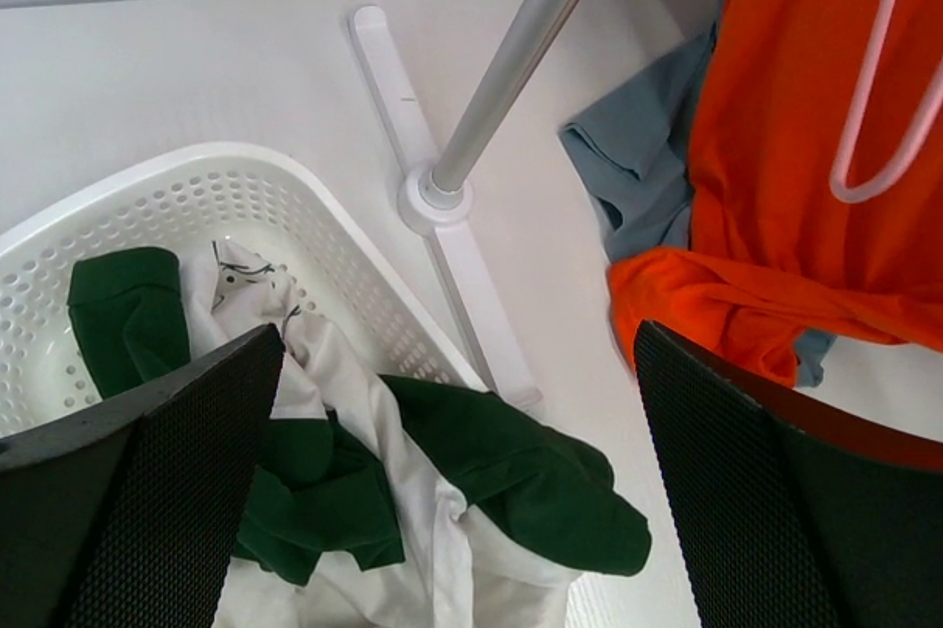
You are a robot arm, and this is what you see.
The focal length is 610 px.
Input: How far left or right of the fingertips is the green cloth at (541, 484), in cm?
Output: Right by 4 centimeters.
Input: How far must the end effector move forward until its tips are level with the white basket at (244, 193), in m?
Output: ~0.22 meters.
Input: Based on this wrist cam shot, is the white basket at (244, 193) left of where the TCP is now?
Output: Yes.
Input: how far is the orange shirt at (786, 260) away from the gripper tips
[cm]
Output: ~43 centimeters.
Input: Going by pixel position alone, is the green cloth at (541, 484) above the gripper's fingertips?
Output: No.
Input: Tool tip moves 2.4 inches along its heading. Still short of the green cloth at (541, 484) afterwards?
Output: No.
